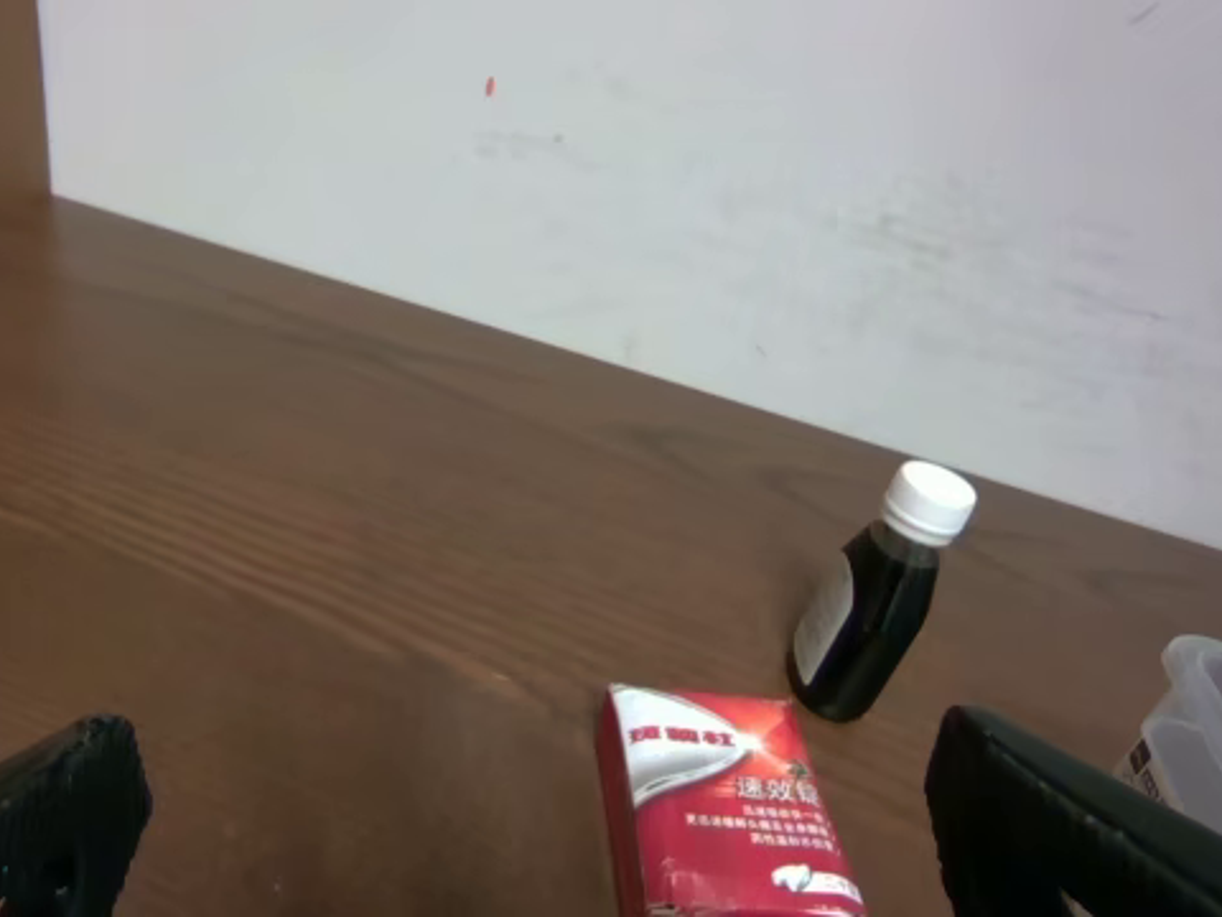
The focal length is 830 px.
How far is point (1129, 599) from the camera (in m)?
0.494
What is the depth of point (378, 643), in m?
0.338
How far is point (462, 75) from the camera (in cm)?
55.8
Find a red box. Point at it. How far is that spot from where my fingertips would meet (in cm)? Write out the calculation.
Where the fingertips would meet: at (510, 752), depth ≈ 9.5 cm
Red box: at (724, 836), depth ≈ 24.8 cm
Forward = object depth − fingertip depth = 24.8 − 9.5 = 15.3 cm
Right of the fingertips ≈ 6.3 cm
Down from the fingertips ≈ 8.0 cm
Distance = √(forward² + right² + down²) = √(15.3² + 6.3² + 8.0²) = 18.4 cm
